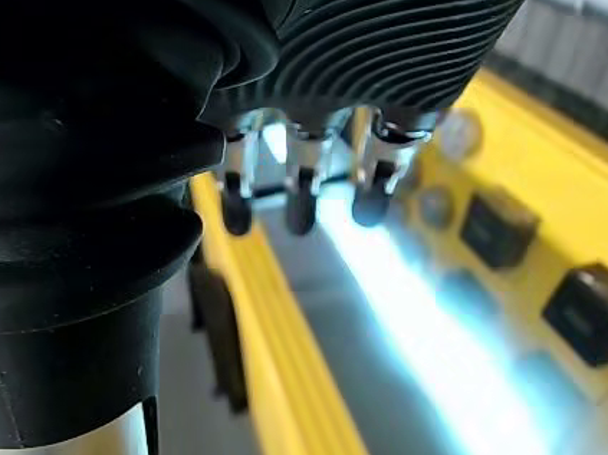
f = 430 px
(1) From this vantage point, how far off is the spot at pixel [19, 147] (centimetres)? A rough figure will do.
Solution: 4 cm.
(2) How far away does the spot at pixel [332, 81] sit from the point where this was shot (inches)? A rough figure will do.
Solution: 5 in.
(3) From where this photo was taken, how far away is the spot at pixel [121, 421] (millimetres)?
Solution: 67 mm.
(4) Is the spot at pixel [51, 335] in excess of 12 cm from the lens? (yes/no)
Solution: No.
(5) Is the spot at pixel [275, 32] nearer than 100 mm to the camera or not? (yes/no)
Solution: Yes.
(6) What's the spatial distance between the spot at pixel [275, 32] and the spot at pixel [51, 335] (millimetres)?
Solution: 56 mm.
